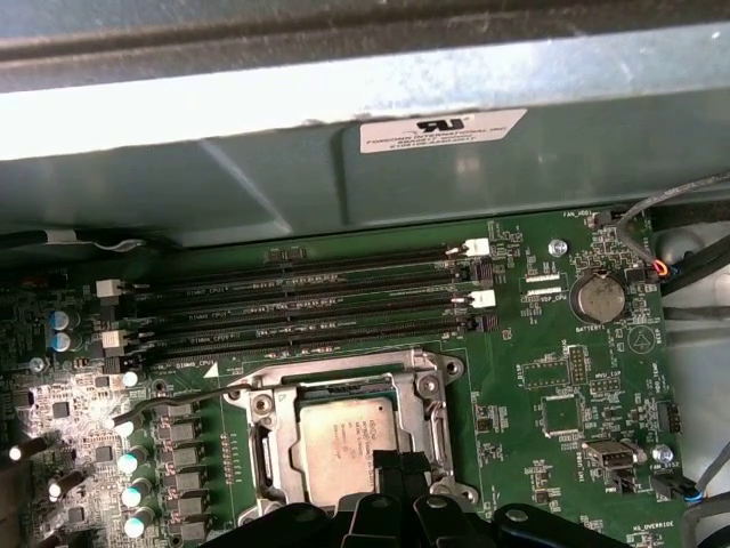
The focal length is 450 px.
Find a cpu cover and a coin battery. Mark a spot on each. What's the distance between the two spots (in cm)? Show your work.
Cpu cover: pixel (342, 383), depth ≈ 19.2 cm
Coin battery: pixel (599, 297), depth ≈ 19.1 cm
Gap in the image plane ≈ 11.5 cm
Depth gap = 19.2 - 19.1 = 0.1 cm
Total distance = sqrt(gap in the image plane^2 + depth gap^2) = sqrt(11.5^2 + 0.1^2) = 11.5 cm
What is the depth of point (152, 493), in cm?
19.2
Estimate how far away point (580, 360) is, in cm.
19.6
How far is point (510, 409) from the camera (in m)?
0.20
